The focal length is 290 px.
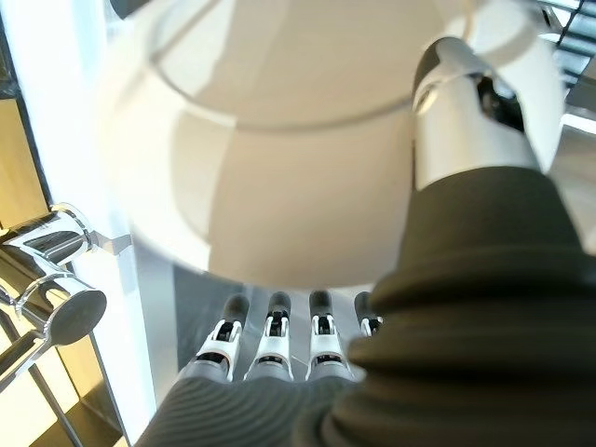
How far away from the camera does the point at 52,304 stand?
0.645ft

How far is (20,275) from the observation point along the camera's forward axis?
209 mm

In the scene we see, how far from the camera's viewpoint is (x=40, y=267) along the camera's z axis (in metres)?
0.22

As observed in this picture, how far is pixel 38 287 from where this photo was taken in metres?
0.20

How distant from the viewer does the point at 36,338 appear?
188mm
